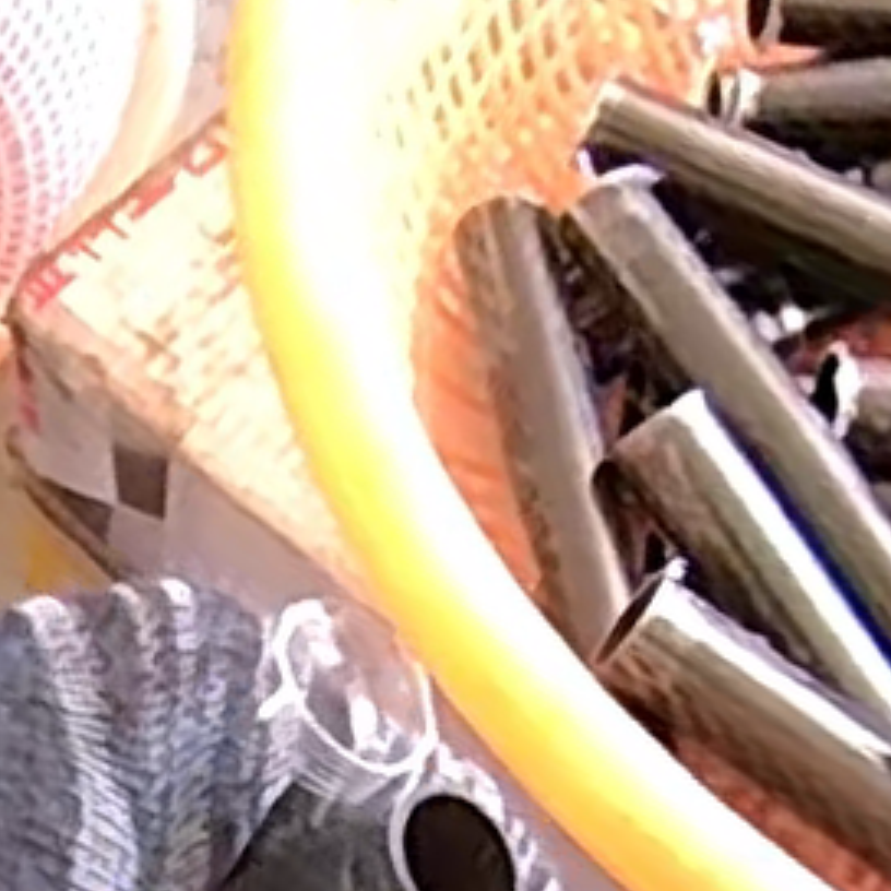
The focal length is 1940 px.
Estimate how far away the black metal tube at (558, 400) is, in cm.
42.6
